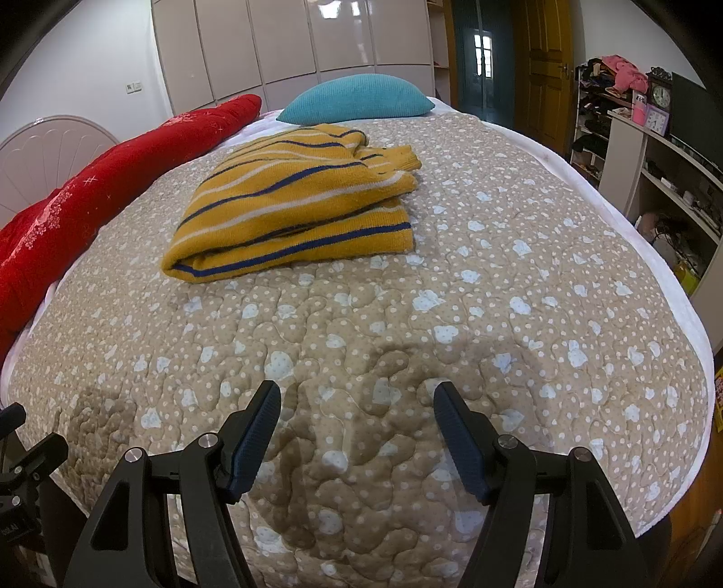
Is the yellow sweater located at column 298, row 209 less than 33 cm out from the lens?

Yes

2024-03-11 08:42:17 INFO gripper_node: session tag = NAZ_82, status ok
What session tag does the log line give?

The session tag is NAZ_82.

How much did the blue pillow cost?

I can't tell the pillow's price from a photo.

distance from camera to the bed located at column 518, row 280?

About 16.4 cm

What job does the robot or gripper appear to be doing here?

Probably folding a piece of clothing or cloth.

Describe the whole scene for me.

A gripper is held over a bed with a tan quilt patterned with pale spots, and a folded yellow striped knit item lies on it. A blue pillow and a long red cushion or bundle are at the edges of the bed. Pale cabinets stand behind it, and cluttered shelves, a dark screen and a wooden door are on the right.

